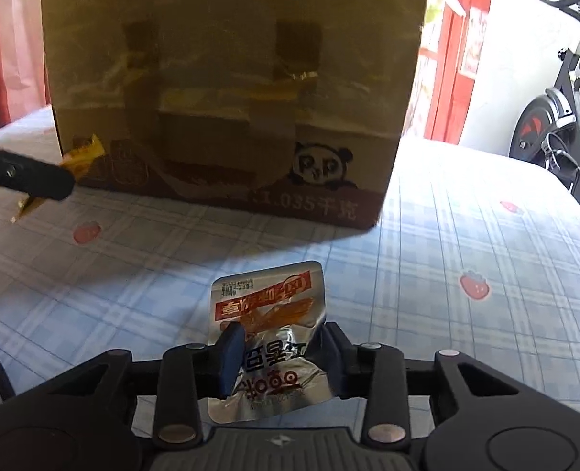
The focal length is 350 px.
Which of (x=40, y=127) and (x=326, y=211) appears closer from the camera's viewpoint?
(x=326, y=211)

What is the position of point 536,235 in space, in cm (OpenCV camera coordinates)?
(24.2, -0.2, 29.0)

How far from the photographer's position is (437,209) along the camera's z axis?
0.31 metres

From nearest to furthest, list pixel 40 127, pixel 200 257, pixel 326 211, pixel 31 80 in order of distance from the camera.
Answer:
1. pixel 200 257
2. pixel 326 211
3. pixel 40 127
4. pixel 31 80

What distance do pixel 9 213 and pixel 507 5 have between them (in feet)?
5.80

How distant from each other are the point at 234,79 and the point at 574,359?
29.8 centimetres

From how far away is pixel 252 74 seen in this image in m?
0.21

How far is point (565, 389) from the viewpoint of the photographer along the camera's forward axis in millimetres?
156

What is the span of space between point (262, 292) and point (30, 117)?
60.3 centimetres

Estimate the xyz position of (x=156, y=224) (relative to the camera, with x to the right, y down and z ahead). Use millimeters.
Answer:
(-103, -9, 263)

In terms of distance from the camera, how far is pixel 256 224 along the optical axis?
271mm

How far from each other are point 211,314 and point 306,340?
4.3 centimetres

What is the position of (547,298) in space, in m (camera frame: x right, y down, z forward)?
(0.200, 0.047, 0.220)

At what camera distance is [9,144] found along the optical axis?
1.280 ft

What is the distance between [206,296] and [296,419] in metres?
0.10

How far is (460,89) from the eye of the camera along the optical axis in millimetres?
628

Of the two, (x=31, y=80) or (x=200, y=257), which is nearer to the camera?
(x=200, y=257)

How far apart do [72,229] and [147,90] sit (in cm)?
12.6

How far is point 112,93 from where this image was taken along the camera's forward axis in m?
0.24

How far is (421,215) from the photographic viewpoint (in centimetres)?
29.9

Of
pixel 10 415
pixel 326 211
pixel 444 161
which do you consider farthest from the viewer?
pixel 444 161

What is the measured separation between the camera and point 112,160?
275mm

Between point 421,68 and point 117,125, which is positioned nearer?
point 117,125
